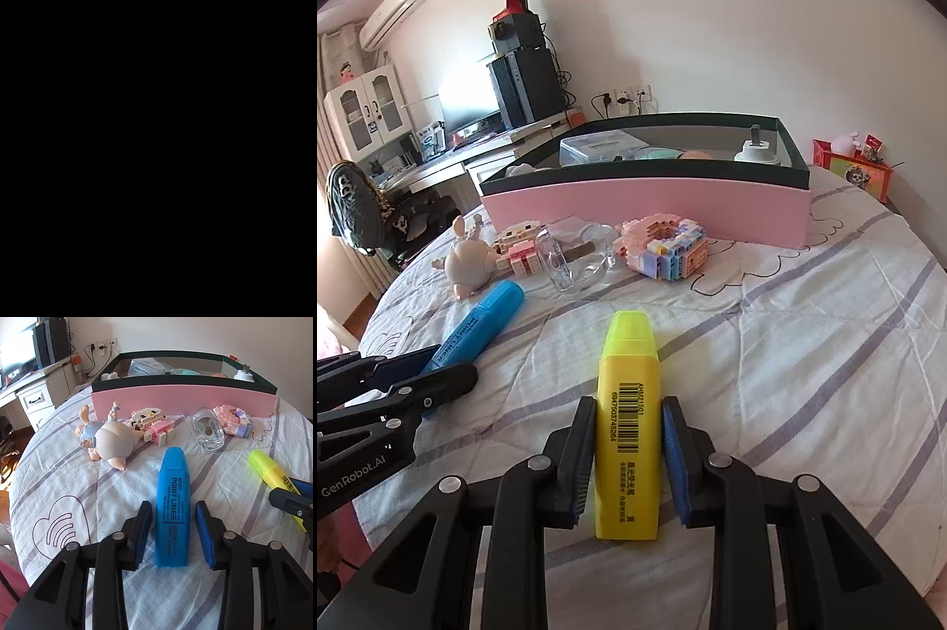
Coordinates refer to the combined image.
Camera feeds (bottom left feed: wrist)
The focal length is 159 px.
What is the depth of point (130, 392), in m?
0.18
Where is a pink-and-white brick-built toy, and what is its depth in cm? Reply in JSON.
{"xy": [148, 424], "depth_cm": 16.1}
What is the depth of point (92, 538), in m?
0.10
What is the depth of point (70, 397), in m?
0.90
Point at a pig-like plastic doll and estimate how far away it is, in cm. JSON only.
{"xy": [109, 440], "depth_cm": 13.0}
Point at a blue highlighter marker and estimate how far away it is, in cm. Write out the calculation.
Position in the image: (173, 514)
Edges: (155, 506), (190, 507)
Size in pixels = √((190 − 155)² + (507 − 506)²) = 35 px
Real size ≈ 2.4 cm
Depth = focal length × real size ÷ size in pixels = 159 × 2.4 ÷ 35 = 10.9 cm
